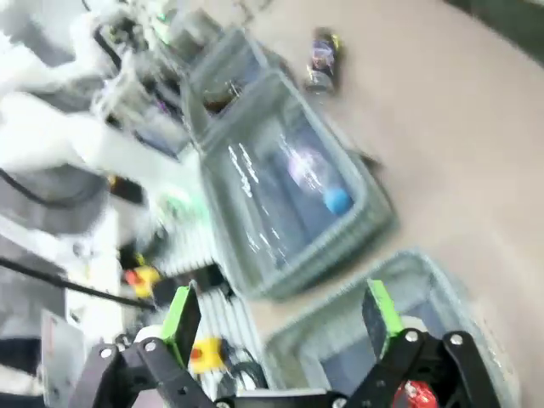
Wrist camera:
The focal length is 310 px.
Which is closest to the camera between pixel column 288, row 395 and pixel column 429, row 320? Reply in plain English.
Pixel column 288, row 395, I think.
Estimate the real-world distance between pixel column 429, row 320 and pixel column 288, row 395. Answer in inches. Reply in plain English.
Somewhere around 11.2 in.
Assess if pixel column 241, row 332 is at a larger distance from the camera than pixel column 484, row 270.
Yep
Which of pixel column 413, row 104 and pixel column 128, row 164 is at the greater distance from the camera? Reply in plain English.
pixel column 128, row 164
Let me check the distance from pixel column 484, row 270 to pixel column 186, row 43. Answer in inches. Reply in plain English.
approx 86.5 in
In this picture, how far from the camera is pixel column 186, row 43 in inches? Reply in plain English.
74.8 in.
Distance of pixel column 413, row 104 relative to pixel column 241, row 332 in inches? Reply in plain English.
The distance is about 22.0 in.
